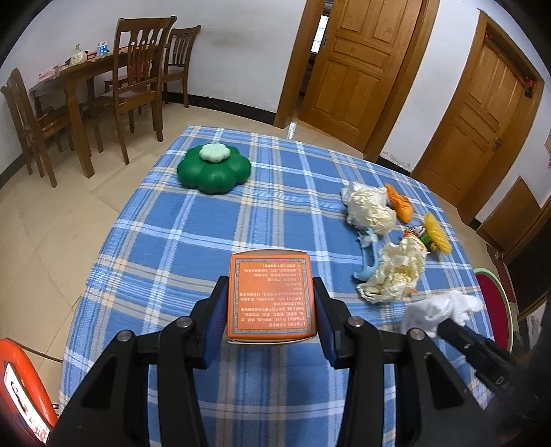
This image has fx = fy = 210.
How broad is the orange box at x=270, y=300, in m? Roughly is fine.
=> 0.04 metres.
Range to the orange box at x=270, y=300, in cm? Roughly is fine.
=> 10 centimetres.
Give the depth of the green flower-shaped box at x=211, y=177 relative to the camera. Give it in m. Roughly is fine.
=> 0.23 metres.
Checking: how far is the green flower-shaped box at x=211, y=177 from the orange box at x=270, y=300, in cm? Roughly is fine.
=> 18 centimetres.
